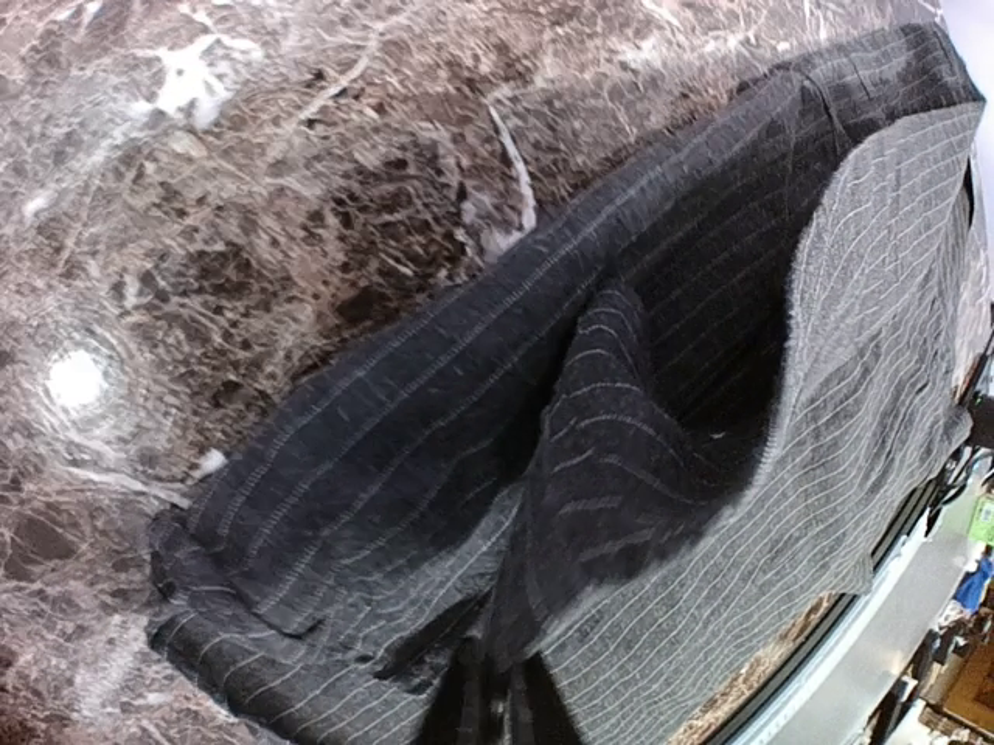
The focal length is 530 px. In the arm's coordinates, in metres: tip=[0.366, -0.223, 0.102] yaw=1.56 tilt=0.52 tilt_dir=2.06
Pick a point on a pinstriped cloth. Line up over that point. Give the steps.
Pinstriped cloth: at (654, 435)
Spot straight below the gripper: (391, 521)
Offset right in the image ≈ 0.072 m
Offset up in the image ≈ 0.024 m
Image right, in the arm's axes = (cos(yaw), sin(yaw)) = (cos(1.56), sin(1.56)) = (0.011, 1.000)
Image up, in the arm's axes = (-sin(yaw), cos(yaw)) = (-1.000, 0.011)
Move = offset right × image right + offset up × image up = 0.072 × (0.011, 1.000) + 0.024 × (-1.000, 0.011) = (-0.023, 0.072) m
Target = tip + move = (0.366, -0.223) + (-0.023, 0.072) = (0.343, -0.151) m
Length of the move = √((-0.023)² + 0.072²) = 0.076 m
Lined up to begin with (within 0.02 m)? 0.076 ≥ 0.02, so no
